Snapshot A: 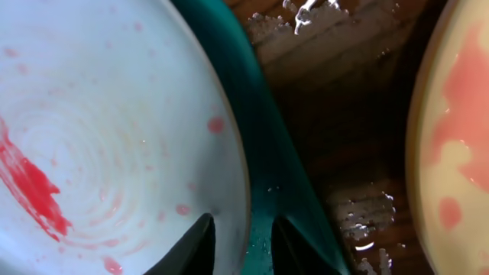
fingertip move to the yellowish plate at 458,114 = Right: 0.07 meters, up: 0.05 meters, forward: 0.00 meters.
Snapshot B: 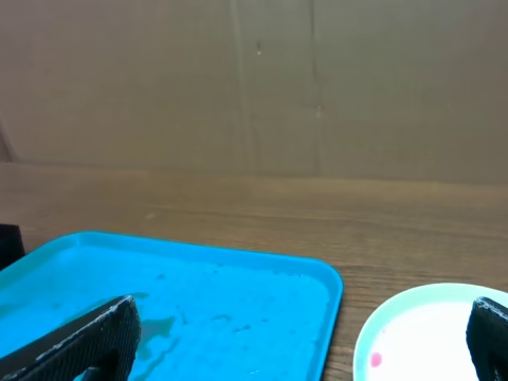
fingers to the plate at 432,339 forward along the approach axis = 0.15 meters.
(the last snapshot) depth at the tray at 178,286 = 0.39 meters.
